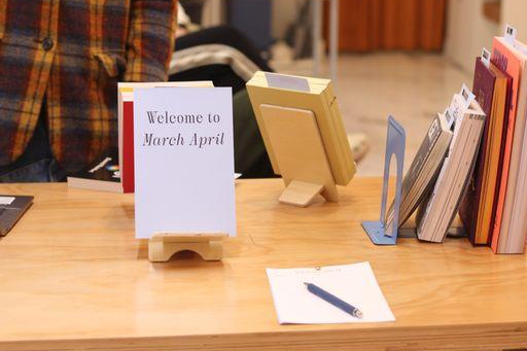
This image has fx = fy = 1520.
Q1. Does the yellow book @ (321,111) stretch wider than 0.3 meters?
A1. No.

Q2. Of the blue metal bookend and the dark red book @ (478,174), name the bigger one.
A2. The dark red book.

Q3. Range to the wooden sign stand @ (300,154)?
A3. 2.27 meters.

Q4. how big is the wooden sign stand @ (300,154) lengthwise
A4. 0.15 meters.

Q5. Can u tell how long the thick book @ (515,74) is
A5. 0.28 meters.

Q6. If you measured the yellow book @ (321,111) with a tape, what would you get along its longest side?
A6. 0.20 meters.

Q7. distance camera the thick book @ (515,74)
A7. 2.04 meters.

